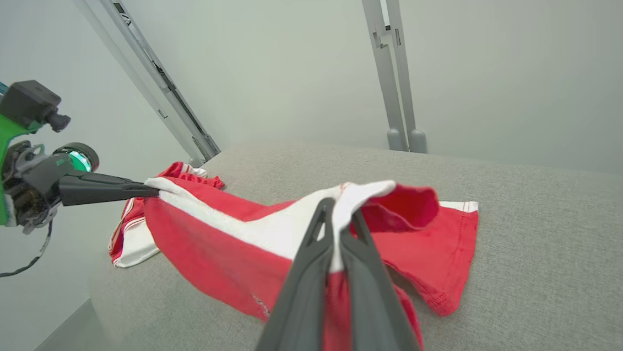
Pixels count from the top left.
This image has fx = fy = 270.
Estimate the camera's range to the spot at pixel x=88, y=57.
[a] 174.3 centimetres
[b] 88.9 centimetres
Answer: [b]
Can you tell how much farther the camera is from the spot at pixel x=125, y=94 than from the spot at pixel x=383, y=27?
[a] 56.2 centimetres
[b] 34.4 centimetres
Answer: [b]
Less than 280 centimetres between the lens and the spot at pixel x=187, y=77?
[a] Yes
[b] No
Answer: [a]
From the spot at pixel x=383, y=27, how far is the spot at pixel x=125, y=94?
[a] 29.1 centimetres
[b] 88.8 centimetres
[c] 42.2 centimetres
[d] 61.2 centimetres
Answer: [b]
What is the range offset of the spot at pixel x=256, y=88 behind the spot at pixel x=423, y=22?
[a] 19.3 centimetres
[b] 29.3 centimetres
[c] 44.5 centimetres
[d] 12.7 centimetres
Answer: [c]
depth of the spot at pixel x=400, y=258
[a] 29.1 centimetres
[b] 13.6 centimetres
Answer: [a]
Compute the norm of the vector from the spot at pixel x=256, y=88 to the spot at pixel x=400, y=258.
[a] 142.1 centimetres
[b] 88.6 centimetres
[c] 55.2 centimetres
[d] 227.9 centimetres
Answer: [b]
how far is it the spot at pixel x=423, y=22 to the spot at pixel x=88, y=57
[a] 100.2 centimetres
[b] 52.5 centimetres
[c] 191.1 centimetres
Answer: [a]
